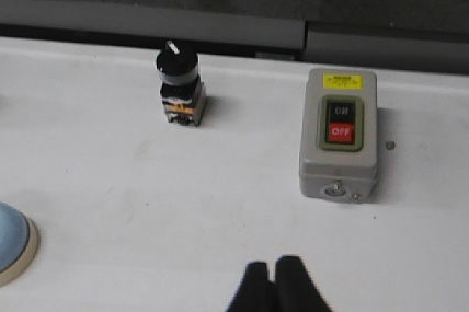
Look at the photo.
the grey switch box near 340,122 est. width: 6 cm
